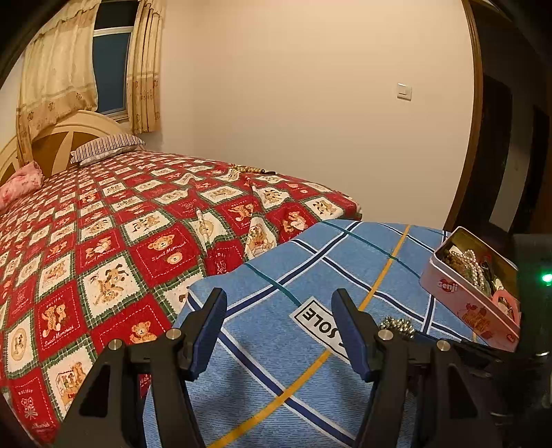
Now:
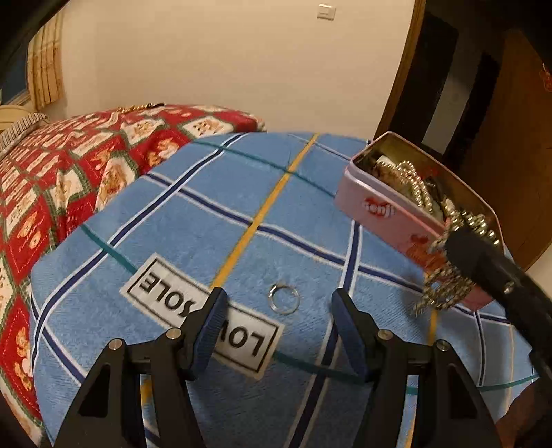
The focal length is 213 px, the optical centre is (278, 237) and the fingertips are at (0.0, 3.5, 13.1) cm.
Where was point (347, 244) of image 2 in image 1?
[426, 309]
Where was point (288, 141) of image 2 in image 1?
[389, 233]
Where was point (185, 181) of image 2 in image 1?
[325, 252]
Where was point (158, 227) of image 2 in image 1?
[312, 280]
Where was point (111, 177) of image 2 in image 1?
[257, 233]
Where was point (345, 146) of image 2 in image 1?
[427, 236]
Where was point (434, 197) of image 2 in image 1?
[487, 278]
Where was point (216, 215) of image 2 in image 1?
[349, 280]
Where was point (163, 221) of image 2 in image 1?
[314, 277]
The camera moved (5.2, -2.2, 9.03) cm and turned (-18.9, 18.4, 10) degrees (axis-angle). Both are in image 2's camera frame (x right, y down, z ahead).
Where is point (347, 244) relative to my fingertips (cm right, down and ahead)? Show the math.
Same point in image 1: (426, 309)
Lens distortion: too large to triangulate
Depth by eye ~ 16.5 cm
Right of the camera ~ 5.6 cm
Down from the camera ~ 0.6 cm
Offset = (right, down, depth) - fingertips = (5.6, 0.6, 16.5) - (0.0, 3.5, 13.1) = (5.6, -2.9, 3.4) cm
Between the fingers? no
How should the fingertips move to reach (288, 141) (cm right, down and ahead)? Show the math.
Same point in image 1: (389, 233)
Lens distortion: too large to triangulate
Depth by eye ~ 24.4 cm
Right of the camera ~ 1.3 cm
Down from the camera ~ -11.9 cm
Offset = (right, down, depth) - fingertips = (1.3, -11.9, 24.4) - (0.0, 3.5, 13.1) = (1.3, -15.4, 11.3) cm
Between the fingers? no
